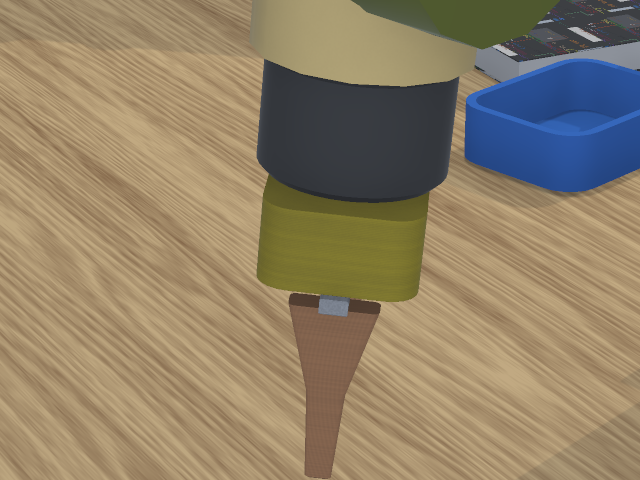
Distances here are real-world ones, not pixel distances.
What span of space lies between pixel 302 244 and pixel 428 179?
0.175ft

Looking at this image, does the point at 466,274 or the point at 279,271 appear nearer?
the point at 279,271

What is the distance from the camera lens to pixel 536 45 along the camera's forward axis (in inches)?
59.28

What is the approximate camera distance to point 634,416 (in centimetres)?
105.2

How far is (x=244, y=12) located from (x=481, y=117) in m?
0.363

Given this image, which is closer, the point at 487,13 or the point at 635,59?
the point at 487,13

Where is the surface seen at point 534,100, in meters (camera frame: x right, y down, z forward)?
(0.145, -0.094, 1.414)

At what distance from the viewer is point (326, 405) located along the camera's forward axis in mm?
780

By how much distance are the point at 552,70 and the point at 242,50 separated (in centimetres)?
26.4

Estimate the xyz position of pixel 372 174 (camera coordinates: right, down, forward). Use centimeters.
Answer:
(1.9, -2.3, 75.2)

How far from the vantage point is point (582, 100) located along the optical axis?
1442mm

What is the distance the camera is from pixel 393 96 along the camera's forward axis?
0.742m

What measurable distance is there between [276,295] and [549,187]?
22.9 centimetres

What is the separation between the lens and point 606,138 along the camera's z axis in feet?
4.322

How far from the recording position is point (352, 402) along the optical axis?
1.065m

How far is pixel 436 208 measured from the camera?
4.246 ft

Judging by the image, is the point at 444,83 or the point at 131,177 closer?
the point at 444,83
